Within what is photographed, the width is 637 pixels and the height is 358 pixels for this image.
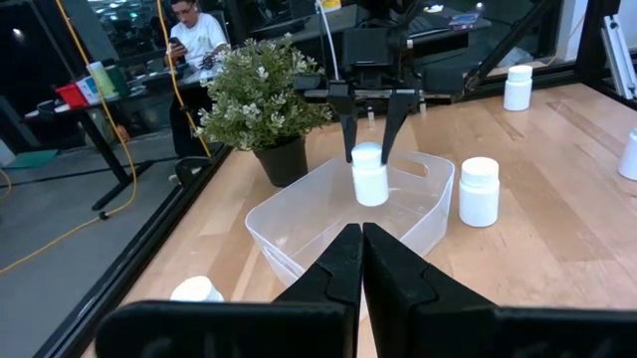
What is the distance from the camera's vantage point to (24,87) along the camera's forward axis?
10.925 ft

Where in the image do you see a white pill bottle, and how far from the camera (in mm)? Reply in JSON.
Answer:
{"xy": [368, 179], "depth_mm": 376}

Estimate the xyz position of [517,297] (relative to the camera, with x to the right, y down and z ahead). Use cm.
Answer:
(17.0, 10.1, 27.8)

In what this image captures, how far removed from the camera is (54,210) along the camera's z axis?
258.9cm

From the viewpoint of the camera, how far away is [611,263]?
0.286 meters

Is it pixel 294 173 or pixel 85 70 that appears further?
pixel 85 70

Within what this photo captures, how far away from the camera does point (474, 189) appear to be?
1.106 feet

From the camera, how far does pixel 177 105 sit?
2169mm

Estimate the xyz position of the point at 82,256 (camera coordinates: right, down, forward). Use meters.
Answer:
(-1.464, 0.452, 1.950)

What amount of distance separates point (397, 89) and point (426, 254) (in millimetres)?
184

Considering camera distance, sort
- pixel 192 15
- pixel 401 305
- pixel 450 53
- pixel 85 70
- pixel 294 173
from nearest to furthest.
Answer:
1. pixel 401 305
2. pixel 294 173
3. pixel 450 53
4. pixel 192 15
5. pixel 85 70

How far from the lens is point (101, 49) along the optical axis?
3231mm

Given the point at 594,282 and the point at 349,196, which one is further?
the point at 349,196

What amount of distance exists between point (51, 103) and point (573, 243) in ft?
9.148

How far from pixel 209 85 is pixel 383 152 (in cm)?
25.7

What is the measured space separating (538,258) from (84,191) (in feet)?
11.079

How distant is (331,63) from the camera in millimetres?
958

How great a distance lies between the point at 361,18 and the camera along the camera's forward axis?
1.231 ft
